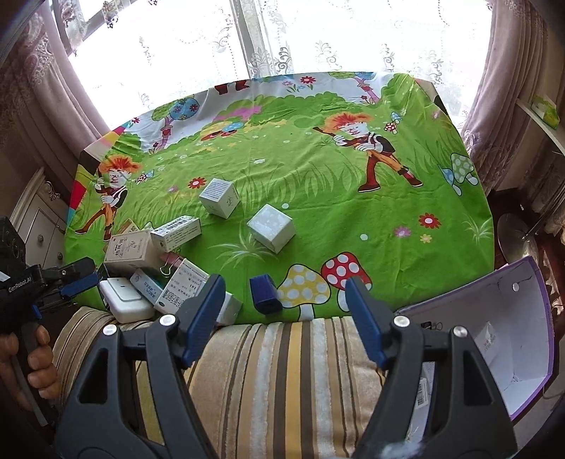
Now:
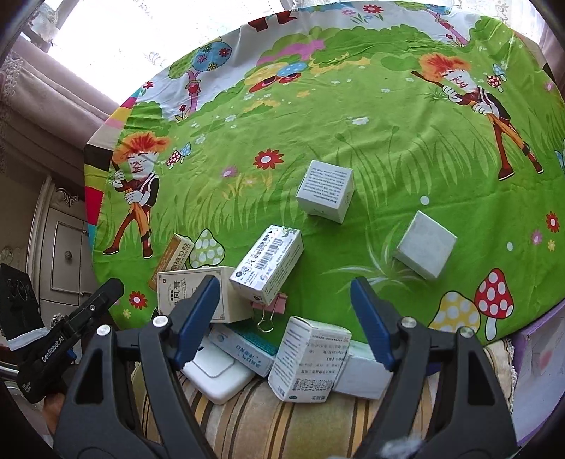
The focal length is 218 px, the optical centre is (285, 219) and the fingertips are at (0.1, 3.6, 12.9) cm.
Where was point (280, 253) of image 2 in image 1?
[182, 225]
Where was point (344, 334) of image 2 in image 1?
[205, 274]
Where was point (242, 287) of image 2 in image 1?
[155, 236]
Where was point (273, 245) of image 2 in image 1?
[180, 222]
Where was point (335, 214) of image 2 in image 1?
[220, 210]
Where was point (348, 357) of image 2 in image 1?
[201, 283]
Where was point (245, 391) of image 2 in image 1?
[143, 320]
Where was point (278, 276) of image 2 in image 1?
[177, 236]
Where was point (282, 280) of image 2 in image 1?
[180, 241]
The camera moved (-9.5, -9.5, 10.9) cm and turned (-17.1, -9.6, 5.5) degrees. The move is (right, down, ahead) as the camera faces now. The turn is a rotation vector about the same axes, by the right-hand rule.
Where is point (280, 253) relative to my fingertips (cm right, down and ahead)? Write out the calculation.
Match in image 1: (182, 225)
Lens distortion: small
Corrected for the turn = (182, 225) rotated by (17.1, 9.6, -5.5) degrees = (220, 168)
Parallax in y = 168 - 253 = -85 px
Pixels from centre = 168 - 219 = -51 px
Depth = (focal length · move down - pixels from centre · move ahead) / parallax = (218 · (-9.5) - (-51) · 10.9) / (-85) = (-2071 - (-555.9)) / (-85) = -1515.1 / (-85) = 17.8 cm
Right of the camera = (x - centre x) · depth / focal length = (280 - 285) · 17.8 / 218 = -0.4 cm
Down from the camera = (y - centre y) · depth / focal length = (253 - 219) · 17.8 / 218 = 2.8 cm
Offset = (right, down, depth) - fingertips = (-0.4, 2.8, 17.8) - (0.1, 3.6, 12.9) = (-0.5, -0.8, 4.9) cm
Would the fingertips close on that exact spot? no
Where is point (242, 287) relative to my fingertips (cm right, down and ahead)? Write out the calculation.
Match in image 1: (155, 236)
Lens distortion: large, but it has little effect on this depth
Corrected for the turn = (155, 236) rotated by (17.1, 9.6, -5.5) degrees = (198, 181)
Parallax in y = 181 - 287 = -106 px
Pixels from centre = 181 - 219 = -38 px
Depth = (focal length · move down - pixels from centre · move ahead) / parallax = (218 · (-9.5) - (-38) · 10.9) / (-106) = (-2071 - (-414.2)) / (-106) = -1656.8 / (-106) = 15.6 cm
Right of the camera ≈ -3.3 cm
Down from the camera ≈ 5.1 cm
Offset = (right, down, depth) - fingertips = (-3.3, 5.1, 15.6) - (0.1, 3.6, 12.9) = (-3.4, 1.5, 2.7) cm
Would the fingertips close on that exact spot? no
